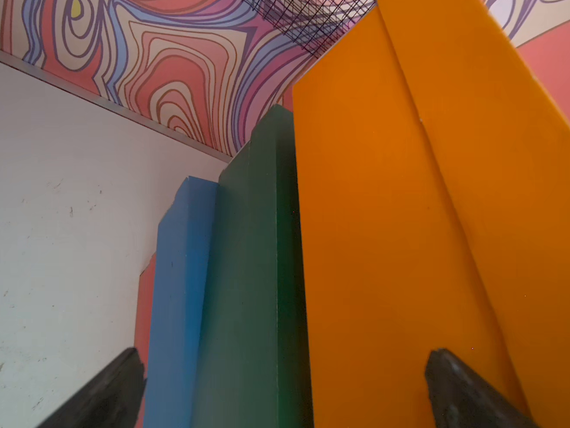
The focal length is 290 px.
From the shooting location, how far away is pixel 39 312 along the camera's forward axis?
0.378m

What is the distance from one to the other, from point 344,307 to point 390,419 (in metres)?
0.043

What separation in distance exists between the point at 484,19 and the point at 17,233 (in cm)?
53.7

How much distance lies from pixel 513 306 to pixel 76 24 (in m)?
0.638

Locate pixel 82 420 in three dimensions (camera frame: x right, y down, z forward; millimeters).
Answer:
(-47, 45, 69)

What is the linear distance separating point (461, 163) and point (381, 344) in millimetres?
74

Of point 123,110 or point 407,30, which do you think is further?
point 123,110

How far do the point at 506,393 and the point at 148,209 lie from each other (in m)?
0.533

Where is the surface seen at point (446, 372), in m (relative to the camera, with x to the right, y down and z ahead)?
(0.047, 0.043, 0.087)

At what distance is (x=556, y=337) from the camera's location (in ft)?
0.264

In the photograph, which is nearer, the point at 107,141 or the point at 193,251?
the point at 193,251

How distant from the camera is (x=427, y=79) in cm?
13.2

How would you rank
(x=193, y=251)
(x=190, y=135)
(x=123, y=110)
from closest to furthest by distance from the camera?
(x=193, y=251), (x=123, y=110), (x=190, y=135)

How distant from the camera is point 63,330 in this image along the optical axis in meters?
0.385

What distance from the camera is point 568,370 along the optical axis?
7.7cm

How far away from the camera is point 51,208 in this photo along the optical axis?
16.89 inches

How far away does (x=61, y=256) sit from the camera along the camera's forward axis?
0.414m

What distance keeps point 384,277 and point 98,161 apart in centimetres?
53.2

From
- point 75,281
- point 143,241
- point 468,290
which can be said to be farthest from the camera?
point 143,241

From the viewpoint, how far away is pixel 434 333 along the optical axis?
106 millimetres

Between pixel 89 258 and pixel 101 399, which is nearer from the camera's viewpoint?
pixel 101 399

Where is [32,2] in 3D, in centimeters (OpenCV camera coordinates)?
(-39.2, -30.8, 43.0)

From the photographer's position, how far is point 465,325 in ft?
0.324
